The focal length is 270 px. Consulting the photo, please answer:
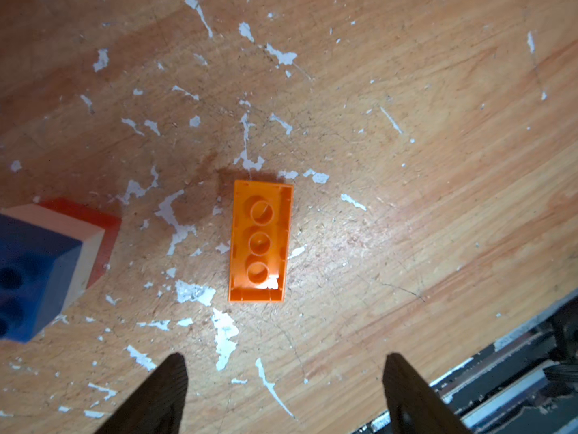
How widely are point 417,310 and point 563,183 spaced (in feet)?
0.449

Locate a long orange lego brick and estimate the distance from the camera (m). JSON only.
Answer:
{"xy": [257, 239], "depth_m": 0.152}

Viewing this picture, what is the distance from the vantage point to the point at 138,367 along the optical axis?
0.161 metres

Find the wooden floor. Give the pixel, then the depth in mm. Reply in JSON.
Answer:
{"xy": [438, 146], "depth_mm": 175}

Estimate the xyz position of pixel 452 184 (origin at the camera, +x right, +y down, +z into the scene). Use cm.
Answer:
(10.8, -2.0, 18.2)

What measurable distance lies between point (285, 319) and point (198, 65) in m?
0.146

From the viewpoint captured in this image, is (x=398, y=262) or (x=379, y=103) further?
(x=398, y=262)

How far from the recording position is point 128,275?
0.151m

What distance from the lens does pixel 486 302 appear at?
0.206 metres

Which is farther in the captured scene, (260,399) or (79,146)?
(260,399)

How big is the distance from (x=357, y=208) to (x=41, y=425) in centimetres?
22.1

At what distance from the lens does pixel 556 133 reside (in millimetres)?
192

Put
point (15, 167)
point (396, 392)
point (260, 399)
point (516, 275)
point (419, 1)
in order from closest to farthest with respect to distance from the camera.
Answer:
point (396, 392) → point (15, 167) → point (419, 1) → point (260, 399) → point (516, 275)

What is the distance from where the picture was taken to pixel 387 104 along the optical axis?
0.163 metres

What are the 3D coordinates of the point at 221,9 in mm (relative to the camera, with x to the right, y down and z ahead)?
(-35, -99, 137)

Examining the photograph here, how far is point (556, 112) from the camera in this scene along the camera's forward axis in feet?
0.619

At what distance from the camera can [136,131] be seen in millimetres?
139

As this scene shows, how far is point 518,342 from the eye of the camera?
0.223 meters

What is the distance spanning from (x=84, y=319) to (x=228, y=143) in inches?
4.80
